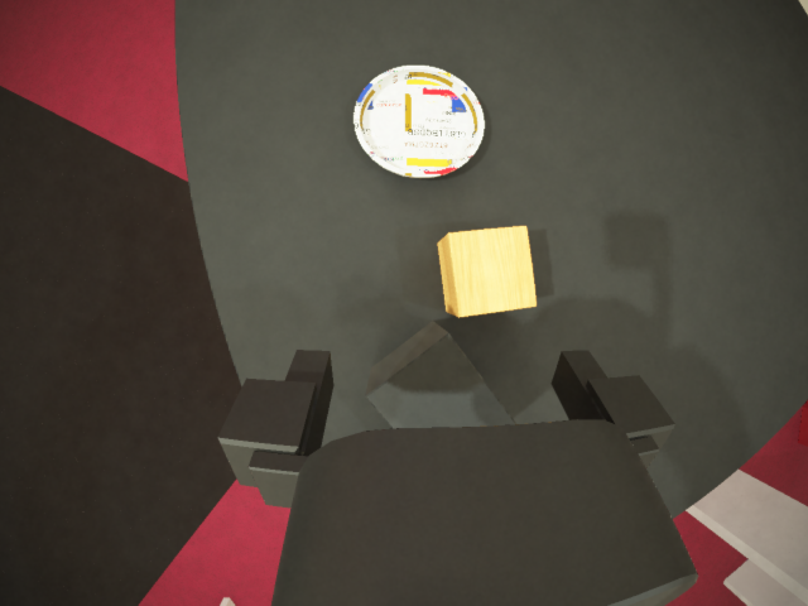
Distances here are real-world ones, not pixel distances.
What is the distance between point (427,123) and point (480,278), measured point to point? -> around 11.4 cm
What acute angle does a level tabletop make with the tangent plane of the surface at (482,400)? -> around 0 degrees
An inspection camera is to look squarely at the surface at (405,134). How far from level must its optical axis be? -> around 90 degrees
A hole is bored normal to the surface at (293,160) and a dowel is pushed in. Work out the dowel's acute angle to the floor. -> around 90 degrees
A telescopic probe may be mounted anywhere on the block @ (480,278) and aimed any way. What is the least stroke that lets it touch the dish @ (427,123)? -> around 4.0 cm
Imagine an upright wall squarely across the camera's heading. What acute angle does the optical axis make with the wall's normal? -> around 87 degrees
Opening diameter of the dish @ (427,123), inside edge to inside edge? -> around 7.7 cm
